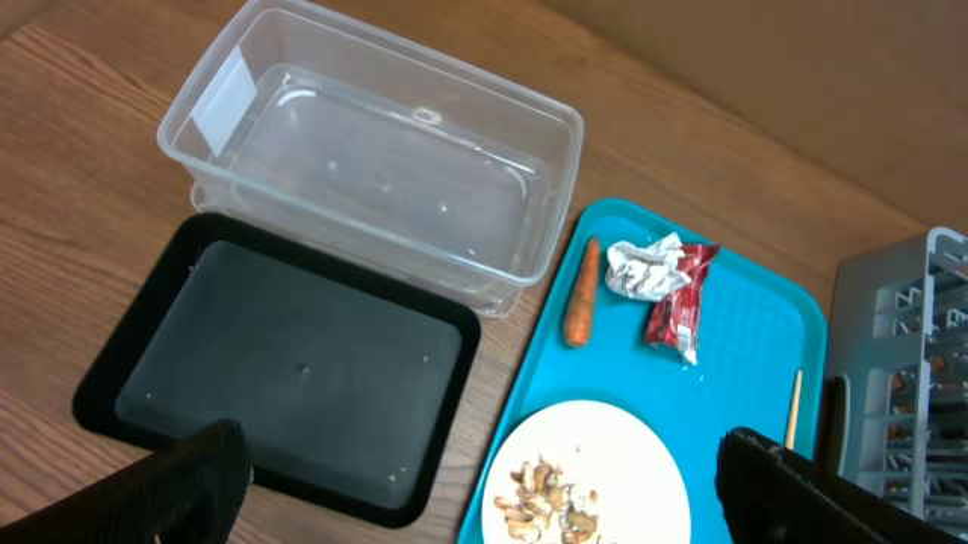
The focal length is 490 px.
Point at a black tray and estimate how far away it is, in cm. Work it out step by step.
Location: (274, 339)
Opposite edges: (126, 313), (451, 418)
Apparent size = sqrt((451 - 126)^2 + (418 - 313)^2) = 342 px
Real size: about 27.4 cm
Distance from the camera = focal length * real size / apparent size = 490 * 27.4 / 342 = 39.3 cm
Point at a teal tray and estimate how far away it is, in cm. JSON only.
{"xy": [717, 395], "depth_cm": 50.3}
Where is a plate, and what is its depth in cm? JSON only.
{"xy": [586, 435], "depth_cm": 45.3}
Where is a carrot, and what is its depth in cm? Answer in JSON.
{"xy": [586, 284], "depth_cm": 49.1}
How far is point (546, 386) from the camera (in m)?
0.467
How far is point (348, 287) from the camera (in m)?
0.455
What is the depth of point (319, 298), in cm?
44.6
